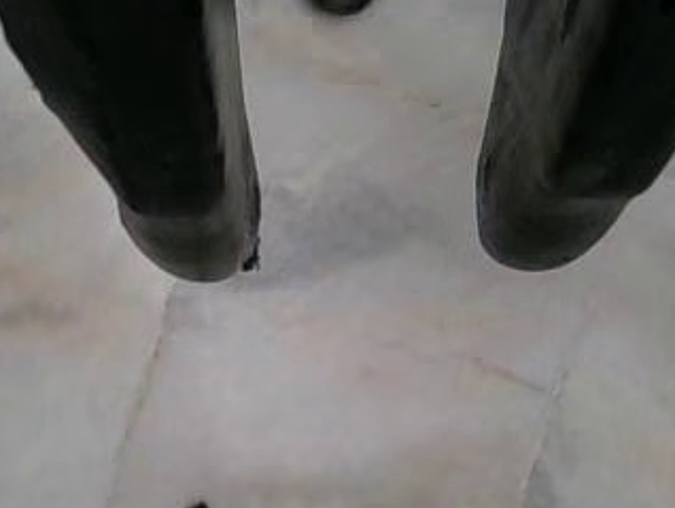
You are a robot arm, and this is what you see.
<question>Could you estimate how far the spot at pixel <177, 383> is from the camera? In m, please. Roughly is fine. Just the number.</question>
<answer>0.67</answer>
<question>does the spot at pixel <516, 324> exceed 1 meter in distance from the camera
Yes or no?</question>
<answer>No.</answer>
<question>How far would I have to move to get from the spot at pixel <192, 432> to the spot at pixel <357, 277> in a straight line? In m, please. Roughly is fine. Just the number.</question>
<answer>0.18</answer>
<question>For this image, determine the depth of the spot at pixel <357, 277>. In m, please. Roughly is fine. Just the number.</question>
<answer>0.67</answer>
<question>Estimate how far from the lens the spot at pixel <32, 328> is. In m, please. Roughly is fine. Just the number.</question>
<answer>0.66</answer>
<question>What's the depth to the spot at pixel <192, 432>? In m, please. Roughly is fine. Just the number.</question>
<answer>0.67</answer>
